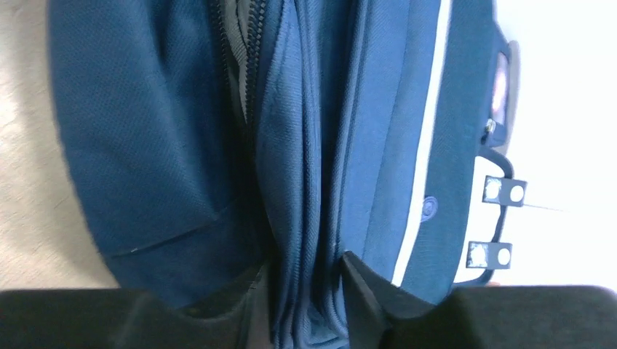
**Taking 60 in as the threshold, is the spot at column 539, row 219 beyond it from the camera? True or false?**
false

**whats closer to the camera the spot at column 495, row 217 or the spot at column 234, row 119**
spot at column 234, row 119

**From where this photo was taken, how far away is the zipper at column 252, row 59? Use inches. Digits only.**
3.9

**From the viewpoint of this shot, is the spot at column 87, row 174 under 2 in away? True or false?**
false

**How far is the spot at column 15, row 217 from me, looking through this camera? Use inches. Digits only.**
4.5

